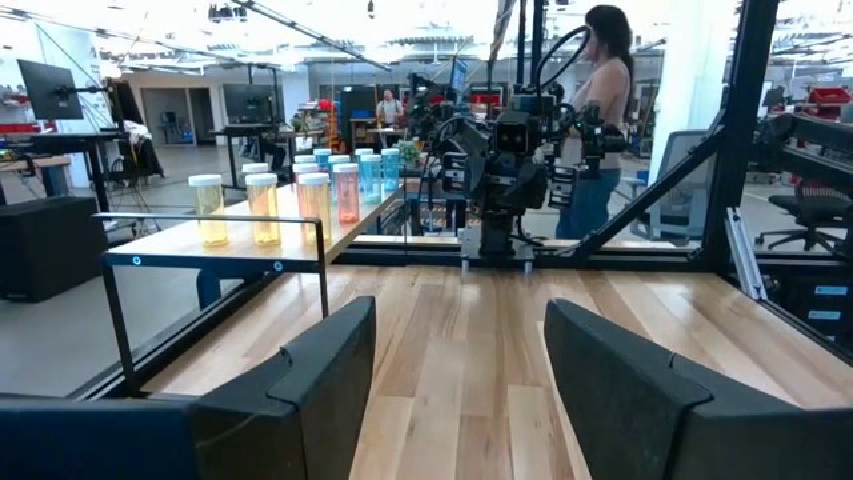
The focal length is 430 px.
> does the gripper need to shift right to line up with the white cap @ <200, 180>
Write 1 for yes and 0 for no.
0
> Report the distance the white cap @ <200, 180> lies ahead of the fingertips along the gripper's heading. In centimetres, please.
It's 26.9 centimetres.
